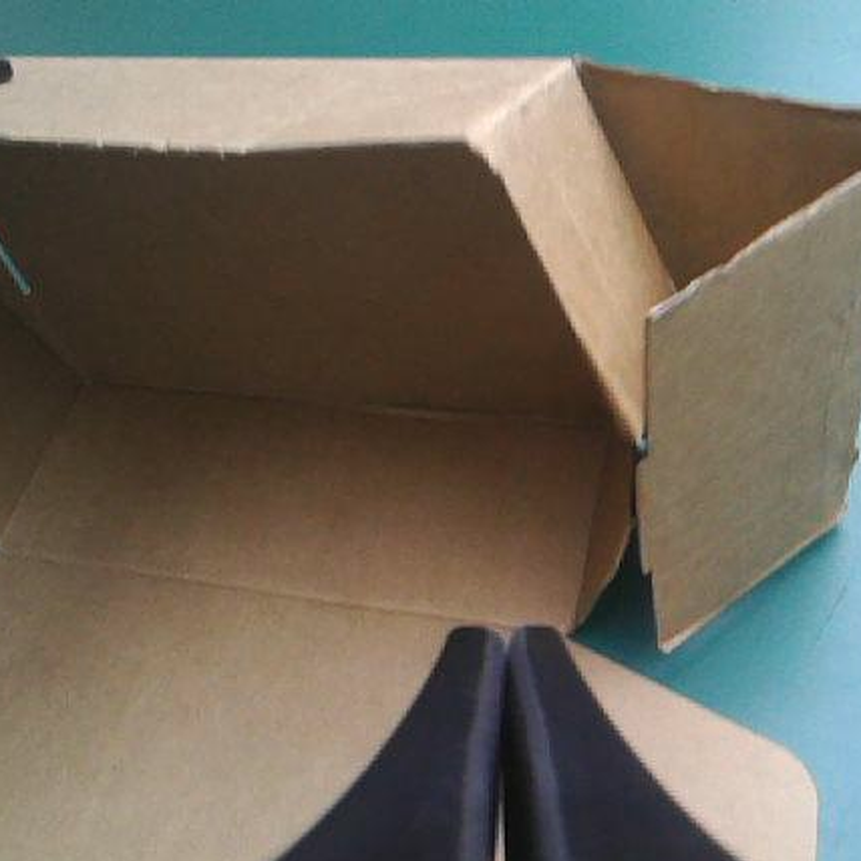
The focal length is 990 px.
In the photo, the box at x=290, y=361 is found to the left of the gripper.
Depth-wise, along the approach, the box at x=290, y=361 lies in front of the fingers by 32 centimeters.
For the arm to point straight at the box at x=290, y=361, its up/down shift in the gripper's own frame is 5 centimeters down.
